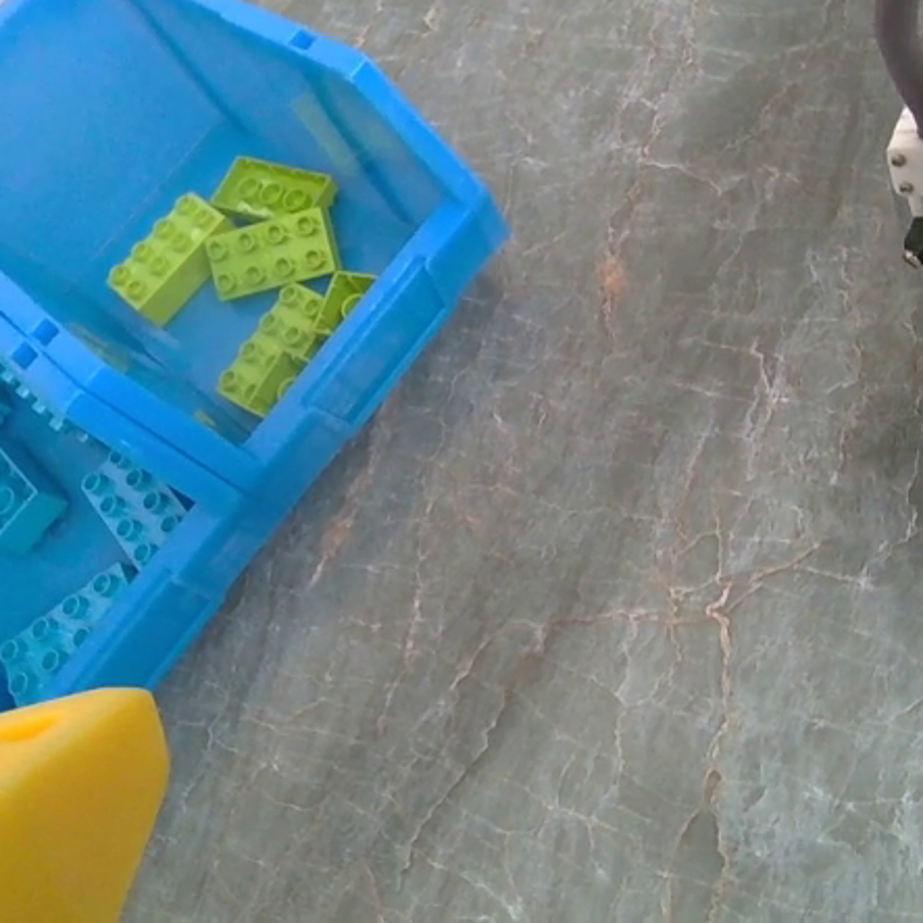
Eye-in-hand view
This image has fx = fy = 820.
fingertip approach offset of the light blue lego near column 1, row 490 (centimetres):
25
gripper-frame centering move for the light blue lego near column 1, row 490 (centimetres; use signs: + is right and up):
(-26, -12)
